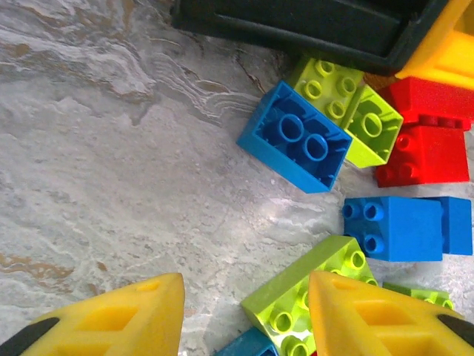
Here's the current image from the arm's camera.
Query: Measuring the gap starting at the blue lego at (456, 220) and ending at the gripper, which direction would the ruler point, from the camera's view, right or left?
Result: Left.
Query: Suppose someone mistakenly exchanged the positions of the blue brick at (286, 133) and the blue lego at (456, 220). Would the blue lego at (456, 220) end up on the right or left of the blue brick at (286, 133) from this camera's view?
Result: Left.
